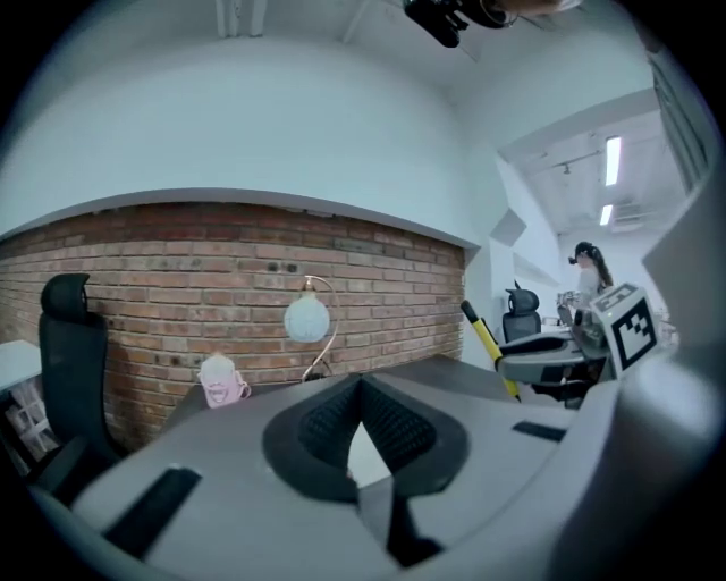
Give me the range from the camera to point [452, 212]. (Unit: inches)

32.6

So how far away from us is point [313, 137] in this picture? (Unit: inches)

20.2

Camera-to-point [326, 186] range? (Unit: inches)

21.1

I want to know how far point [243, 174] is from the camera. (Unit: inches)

16.5

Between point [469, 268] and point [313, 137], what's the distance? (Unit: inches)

44.4

